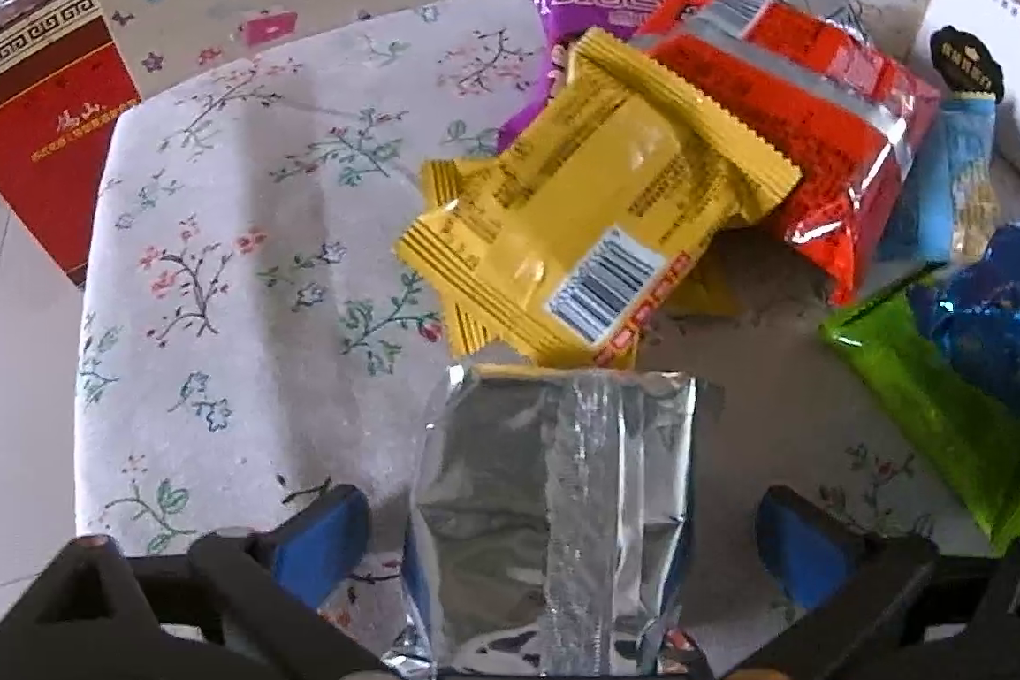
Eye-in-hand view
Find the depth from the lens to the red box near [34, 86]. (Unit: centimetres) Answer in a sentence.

Relative to the camera, the red box near [34, 86] sits at a depth of 34.8cm.

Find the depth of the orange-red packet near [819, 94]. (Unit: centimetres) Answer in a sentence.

Relative to the camera, the orange-red packet near [819, 94] sits at a depth of 17.1cm.

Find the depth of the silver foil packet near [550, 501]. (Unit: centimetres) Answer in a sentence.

Relative to the camera, the silver foil packet near [550, 501] sits at a depth of 12.2cm.

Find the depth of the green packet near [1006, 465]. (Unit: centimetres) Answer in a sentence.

Relative to the camera, the green packet near [1006, 465] sits at a depth of 14.4cm.

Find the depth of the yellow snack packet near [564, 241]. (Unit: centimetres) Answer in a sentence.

Relative to the camera, the yellow snack packet near [564, 241] sits at a depth of 15.1cm.

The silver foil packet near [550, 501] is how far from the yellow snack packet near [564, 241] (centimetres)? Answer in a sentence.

The vector from the yellow snack packet near [564, 241] to the silver foil packet near [550, 501] has a length of 6.1cm.

